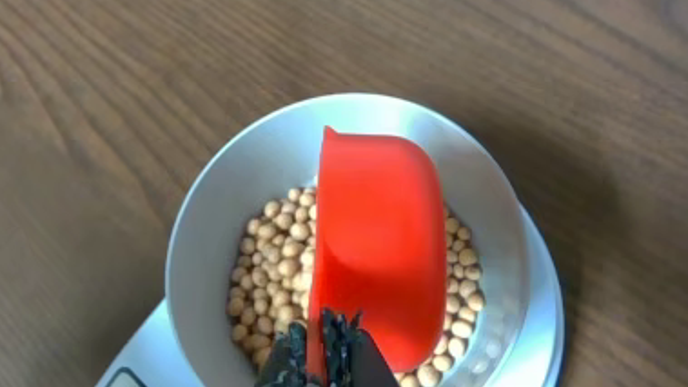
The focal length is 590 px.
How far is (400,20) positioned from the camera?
1.053 ft

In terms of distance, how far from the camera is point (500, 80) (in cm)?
29.7

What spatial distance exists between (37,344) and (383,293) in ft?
0.810

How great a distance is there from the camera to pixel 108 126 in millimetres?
334

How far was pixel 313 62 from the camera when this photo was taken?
32.2 centimetres

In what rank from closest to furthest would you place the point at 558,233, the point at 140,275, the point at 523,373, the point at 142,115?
1. the point at 523,373
2. the point at 558,233
3. the point at 140,275
4. the point at 142,115

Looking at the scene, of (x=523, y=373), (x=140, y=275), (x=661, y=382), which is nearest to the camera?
(x=523, y=373)

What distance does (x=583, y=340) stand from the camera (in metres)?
0.248

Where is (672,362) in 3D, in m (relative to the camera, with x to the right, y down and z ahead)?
(0.128, 0.066, 0.239)

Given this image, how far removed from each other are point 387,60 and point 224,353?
17.8cm

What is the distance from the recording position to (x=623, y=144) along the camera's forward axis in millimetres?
274

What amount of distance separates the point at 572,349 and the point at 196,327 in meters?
0.151

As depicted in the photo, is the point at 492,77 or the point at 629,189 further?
the point at 492,77

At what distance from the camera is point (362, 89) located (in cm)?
31.0

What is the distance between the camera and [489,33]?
30.8 centimetres

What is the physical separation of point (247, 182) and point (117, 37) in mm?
193

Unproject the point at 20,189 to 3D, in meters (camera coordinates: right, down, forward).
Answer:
(-0.188, -0.002, 0.330)

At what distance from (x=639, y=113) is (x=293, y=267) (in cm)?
17.7

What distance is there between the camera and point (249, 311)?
22.1cm

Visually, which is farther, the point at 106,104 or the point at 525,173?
the point at 106,104

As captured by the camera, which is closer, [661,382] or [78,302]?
[661,382]

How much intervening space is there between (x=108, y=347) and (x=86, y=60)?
0.179m

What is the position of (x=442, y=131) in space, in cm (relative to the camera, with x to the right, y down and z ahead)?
(3.2, -2.1, 19.8)
